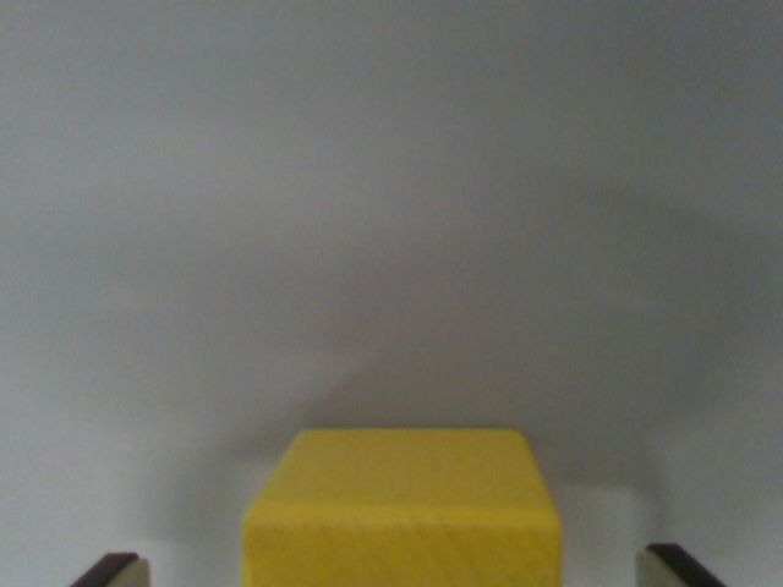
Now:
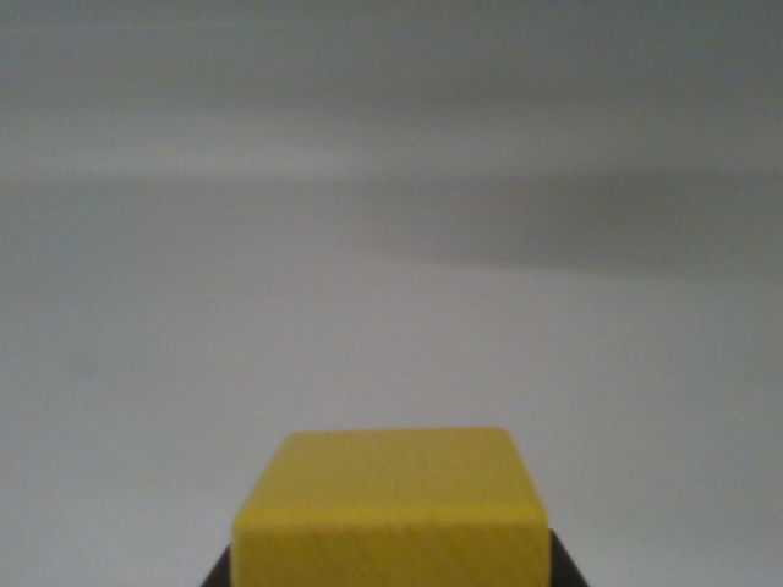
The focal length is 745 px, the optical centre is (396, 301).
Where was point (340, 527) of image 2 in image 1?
moved
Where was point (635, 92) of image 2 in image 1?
out of view
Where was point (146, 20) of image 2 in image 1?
out of view
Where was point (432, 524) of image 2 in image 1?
moved
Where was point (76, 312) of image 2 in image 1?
out of view
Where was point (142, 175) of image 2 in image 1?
out of view
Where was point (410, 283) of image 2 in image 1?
[385, 177]
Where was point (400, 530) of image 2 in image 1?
moved
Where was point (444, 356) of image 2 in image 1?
[449, 316]
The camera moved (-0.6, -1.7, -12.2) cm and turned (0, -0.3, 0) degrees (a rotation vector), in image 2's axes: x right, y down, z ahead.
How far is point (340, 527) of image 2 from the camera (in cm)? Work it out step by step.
Match in image 1: it moved, so can't triangulate
Depth by eye ≈ 9.6 cm
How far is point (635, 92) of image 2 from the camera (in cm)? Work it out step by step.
Match in image 1: out of view, so can't triangulate
Depth by eye ≈ 24.9 cm
